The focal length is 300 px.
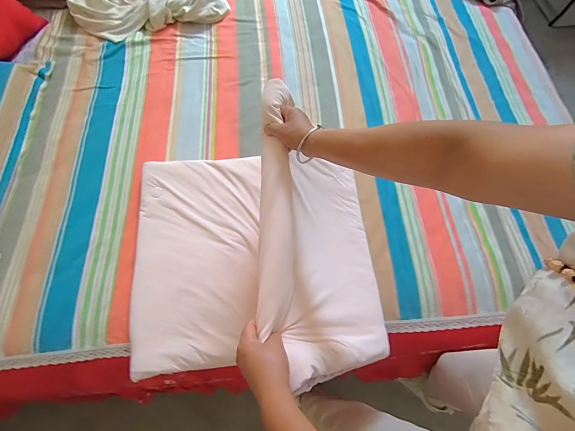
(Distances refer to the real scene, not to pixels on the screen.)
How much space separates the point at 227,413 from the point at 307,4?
1581mm

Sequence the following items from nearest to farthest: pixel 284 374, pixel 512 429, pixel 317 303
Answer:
pixel 512 429, pixel 284 374, pixel 317 303

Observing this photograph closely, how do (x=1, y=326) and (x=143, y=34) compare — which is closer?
(x=1, y=326)

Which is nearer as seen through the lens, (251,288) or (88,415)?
(251,288)

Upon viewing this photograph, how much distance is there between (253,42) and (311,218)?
0.81 metres

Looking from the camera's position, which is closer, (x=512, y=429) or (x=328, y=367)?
(x=512, y=429)

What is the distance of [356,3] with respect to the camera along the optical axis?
1.19 meters

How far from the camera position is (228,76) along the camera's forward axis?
1.02 m

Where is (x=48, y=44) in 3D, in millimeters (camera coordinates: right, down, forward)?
(-839, -601, 1041)

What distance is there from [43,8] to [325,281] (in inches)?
55.36

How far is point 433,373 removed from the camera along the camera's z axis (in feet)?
2.63

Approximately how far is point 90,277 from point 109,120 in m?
0.50

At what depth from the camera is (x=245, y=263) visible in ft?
2.45

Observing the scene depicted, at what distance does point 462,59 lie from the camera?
1078 mm

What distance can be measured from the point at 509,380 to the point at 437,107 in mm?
966

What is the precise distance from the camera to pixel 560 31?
1.79 m

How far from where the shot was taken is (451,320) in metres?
0.74

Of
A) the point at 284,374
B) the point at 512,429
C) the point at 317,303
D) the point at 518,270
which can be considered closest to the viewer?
the point at 512,429

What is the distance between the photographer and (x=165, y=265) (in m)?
0.73

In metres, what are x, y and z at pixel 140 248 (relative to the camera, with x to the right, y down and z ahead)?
(-0.370, 0.084, 0.750)

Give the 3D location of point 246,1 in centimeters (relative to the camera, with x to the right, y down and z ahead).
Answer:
(-16.6, -85.9, 119.0)

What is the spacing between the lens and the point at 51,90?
0.97m

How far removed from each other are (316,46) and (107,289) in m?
1.06
